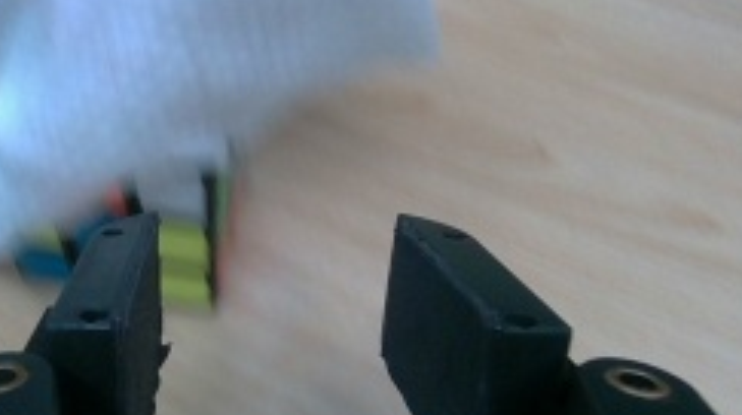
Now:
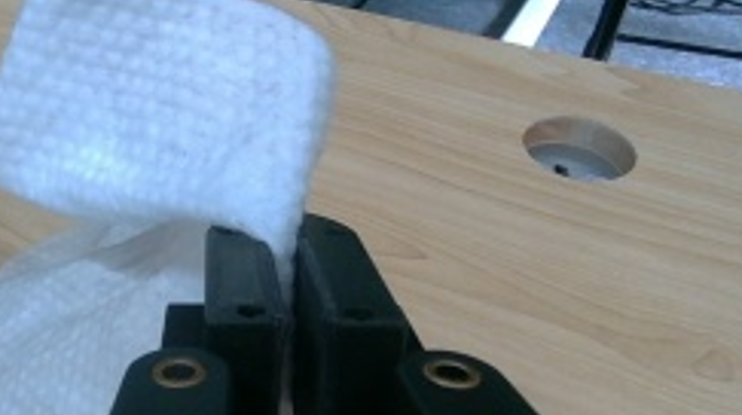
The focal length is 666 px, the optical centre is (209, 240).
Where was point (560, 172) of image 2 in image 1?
out of view
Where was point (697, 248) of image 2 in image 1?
out of view
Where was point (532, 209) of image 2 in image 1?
[680, 4]
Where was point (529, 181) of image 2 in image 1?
out of view
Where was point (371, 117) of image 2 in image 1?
out of view
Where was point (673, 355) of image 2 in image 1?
out of view
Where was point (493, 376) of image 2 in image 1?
on the gripper
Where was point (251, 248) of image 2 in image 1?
on the gripper
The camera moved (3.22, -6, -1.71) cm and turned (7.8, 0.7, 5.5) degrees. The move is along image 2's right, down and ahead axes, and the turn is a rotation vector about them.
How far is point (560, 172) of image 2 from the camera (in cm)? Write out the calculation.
In image 1: out of view, so can't triangulate
Depth by eye ≈ 31.0 cm
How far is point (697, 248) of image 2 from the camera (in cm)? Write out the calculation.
In image 1: out of view, so can't triangulate
Depth by eye ≈ 26.6 cm
